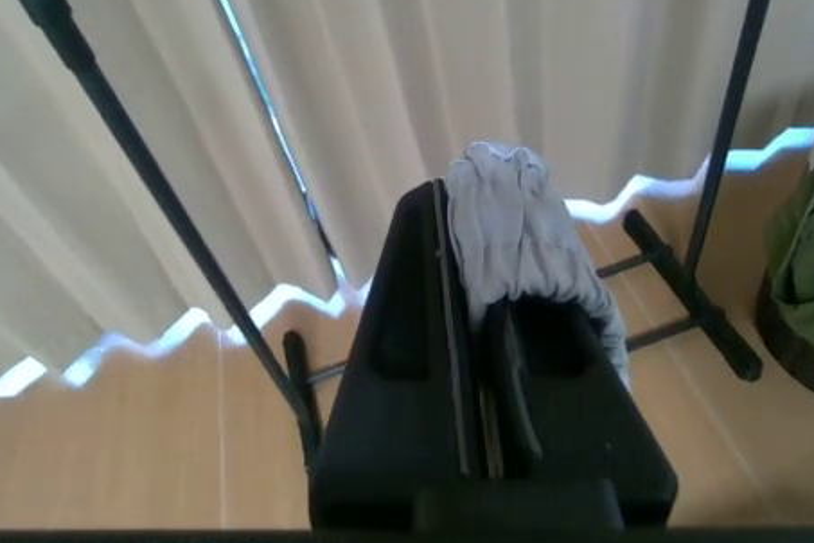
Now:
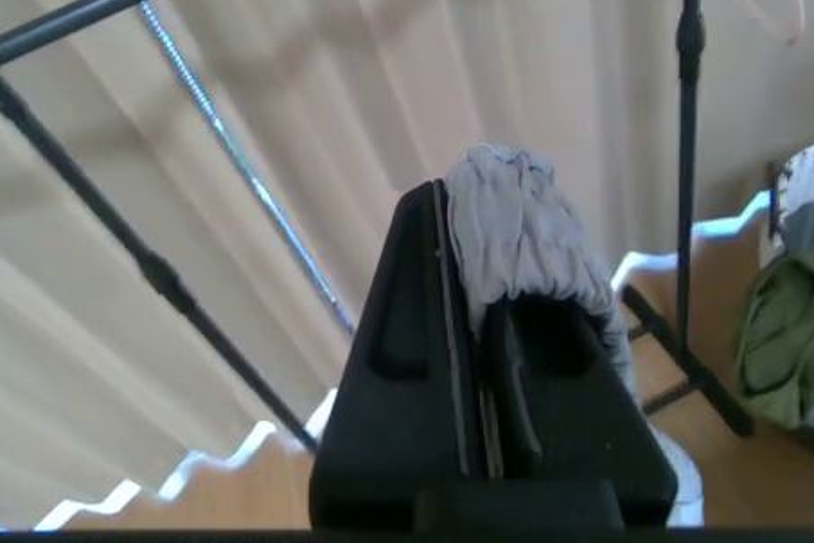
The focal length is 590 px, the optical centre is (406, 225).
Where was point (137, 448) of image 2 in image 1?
[48, 322]
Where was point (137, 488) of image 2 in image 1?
[42, 369]
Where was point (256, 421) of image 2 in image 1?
[188, 306]
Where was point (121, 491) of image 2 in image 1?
[21, 370]
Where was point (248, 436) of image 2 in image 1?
[178, 320]
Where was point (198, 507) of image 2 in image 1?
[108, 396]
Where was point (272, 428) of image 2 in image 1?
[206, 317]
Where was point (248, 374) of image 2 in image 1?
[167, 194]
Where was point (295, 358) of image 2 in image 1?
[242, 235]
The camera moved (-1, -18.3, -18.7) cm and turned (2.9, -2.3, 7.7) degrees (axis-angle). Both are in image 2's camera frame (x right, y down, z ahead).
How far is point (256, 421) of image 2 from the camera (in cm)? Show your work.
Same point in image 1: (188, 306)
Lens distortion: small
Corrected for the turn = (188, 306) rotated by (-2.9, 2.3, -7.7) degrees = (227, 362)
Parallax in y = 362 - 421 = -59 px
Pixels from centre = 362 - 225 = 137 px
Depth = (focal length × move down - pixels from centre × move ahead) / parallax = (590 × (-18.3) - 137 × (-18.7)) / (-59) = (-10797 - (-2561.9)) / (-59) = -8235.1 / (-59) = 139.6 cm
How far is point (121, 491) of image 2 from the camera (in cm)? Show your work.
Same point in image 1: (21, 370)
Lens distortion: small
Corrected for the turn = (21, 370) rotated by (-2.9, 2.3, -7.7) degrees = (73, 447)
Parallax in x = 73 - 121 = -48 px
Pixels from centre = 73 - 406 = -333 px
Depth = (focal length × move right - pixels from centre × move ahead) / parallax = (590 × (-1) - (-333) × (-18.7)) / (-48) = (-590 - 6227.1) / (-48) = -6817.1 / (-48) = 142.0 cm
